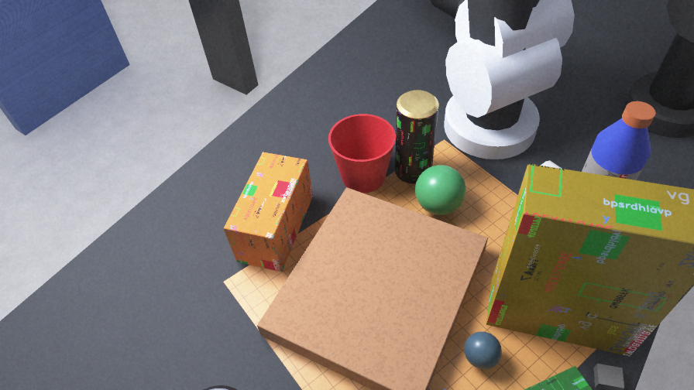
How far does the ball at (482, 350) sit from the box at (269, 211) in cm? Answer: Around 29.0 cm, point to point.
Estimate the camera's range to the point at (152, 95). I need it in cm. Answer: Around 221.5 cm.
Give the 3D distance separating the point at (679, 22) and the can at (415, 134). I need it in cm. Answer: roughly 37.7 cm
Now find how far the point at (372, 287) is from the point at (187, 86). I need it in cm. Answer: They're about 185.0 cm apart.
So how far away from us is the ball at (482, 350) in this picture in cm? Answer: Roughly 56.2 cm.
